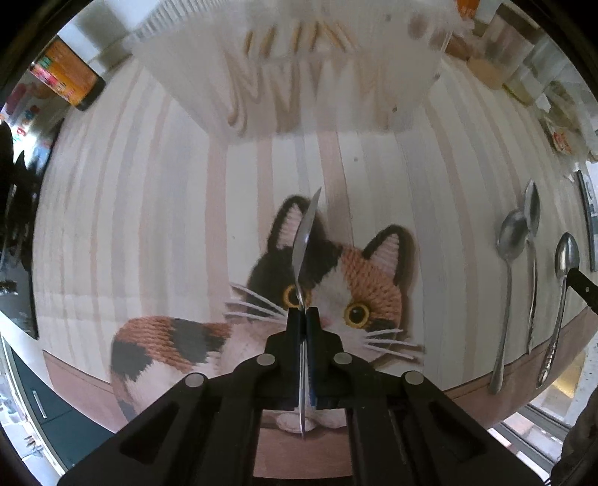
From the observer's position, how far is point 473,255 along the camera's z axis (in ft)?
0.436

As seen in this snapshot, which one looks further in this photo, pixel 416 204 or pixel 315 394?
pixel 416 204

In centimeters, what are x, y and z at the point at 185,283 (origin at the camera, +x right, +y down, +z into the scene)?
(-8.0, 2.0, 14.3)

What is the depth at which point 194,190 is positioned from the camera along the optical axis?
0.488ft

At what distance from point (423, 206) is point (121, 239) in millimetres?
237

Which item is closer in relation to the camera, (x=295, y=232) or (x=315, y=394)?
(x=315, y=394)

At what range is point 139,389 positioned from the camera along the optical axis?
0.453 ft

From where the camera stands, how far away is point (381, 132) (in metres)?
0.144

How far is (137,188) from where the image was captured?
153 millimetres

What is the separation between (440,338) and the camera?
130mm

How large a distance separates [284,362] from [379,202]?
11.3 cm

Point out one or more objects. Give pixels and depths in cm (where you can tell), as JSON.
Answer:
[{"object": "cat-shaped mat", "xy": [336, 295], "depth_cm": 13.7}, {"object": "orange box", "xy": [65, 76]}, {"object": "white utensil rack", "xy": [299, 75], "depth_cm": 8.7}, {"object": "steel spoon", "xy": [305, 239], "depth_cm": 12.9}]

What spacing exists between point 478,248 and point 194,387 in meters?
0.187

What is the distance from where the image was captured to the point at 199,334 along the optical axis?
140mm

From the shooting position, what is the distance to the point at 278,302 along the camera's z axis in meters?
0.139

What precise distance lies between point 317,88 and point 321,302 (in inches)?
4.90

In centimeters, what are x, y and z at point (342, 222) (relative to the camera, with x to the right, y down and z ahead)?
(2.6, -2.0, 14.1)
